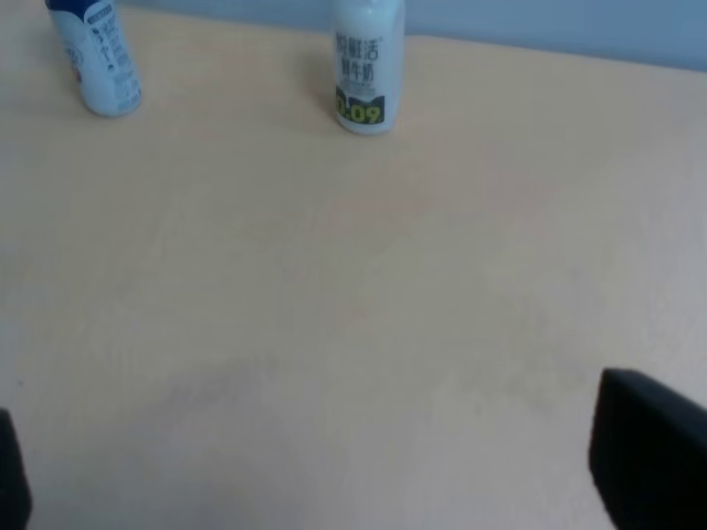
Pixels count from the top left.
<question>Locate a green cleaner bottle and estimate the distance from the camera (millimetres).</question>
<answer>not visible</answer>
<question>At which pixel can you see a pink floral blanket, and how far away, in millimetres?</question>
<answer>not in frame</answer>
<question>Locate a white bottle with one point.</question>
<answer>(367, 66)</answer>
